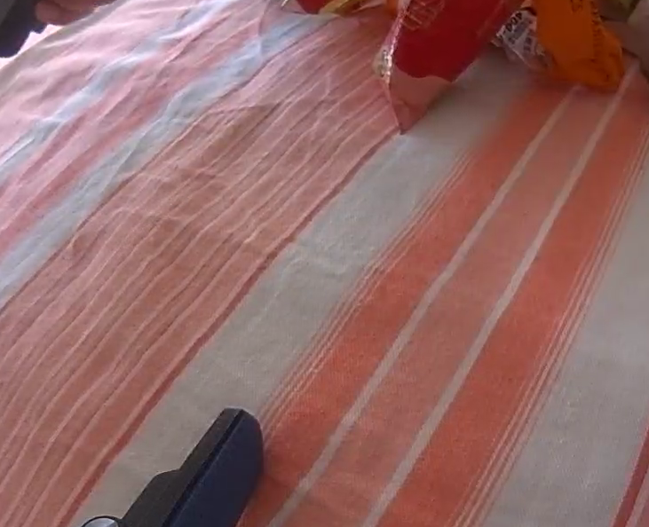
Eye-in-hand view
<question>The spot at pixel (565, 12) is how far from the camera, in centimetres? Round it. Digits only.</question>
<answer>16</answer>
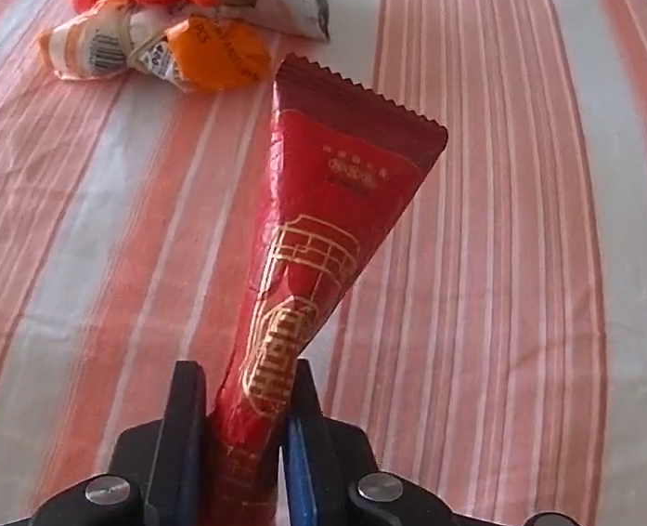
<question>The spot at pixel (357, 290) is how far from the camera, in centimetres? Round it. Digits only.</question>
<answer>18</answer>
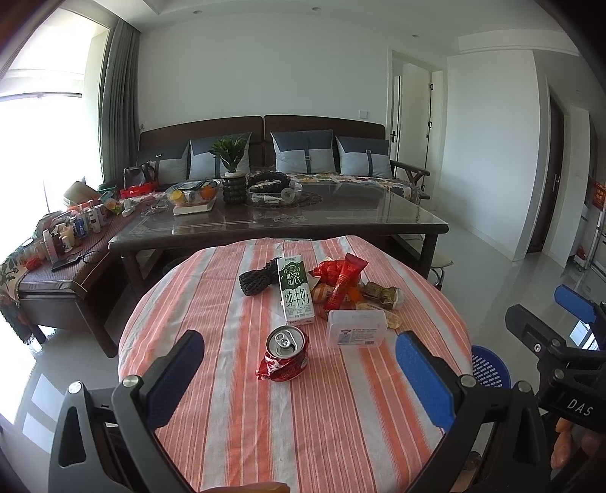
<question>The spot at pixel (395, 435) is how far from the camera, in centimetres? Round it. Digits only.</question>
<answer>22</answer>
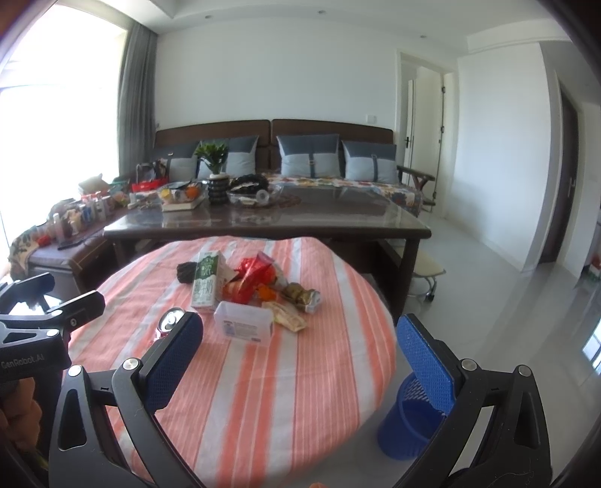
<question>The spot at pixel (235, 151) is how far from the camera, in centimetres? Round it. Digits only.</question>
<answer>196</answer>
